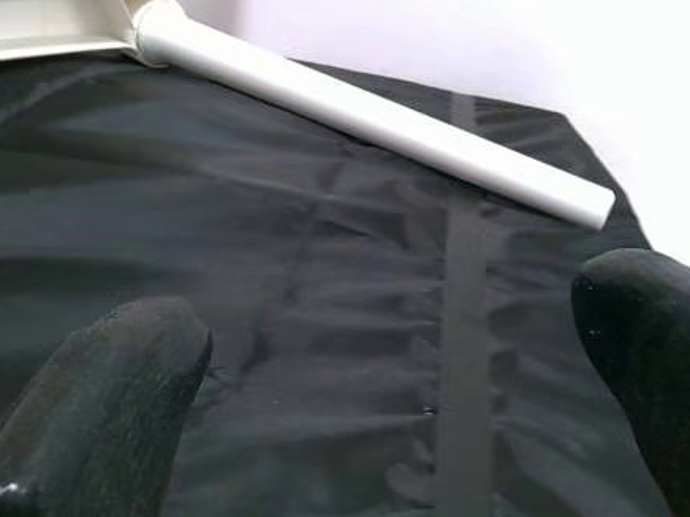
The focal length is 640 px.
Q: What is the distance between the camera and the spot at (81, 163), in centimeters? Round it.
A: 29 centimeters
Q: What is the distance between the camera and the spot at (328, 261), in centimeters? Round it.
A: 28 centimeters
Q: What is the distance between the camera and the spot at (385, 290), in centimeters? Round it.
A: 27 centimeters
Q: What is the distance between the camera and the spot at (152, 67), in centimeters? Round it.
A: 41 centimeters
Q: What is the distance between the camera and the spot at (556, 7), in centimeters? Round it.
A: 54 centimeters
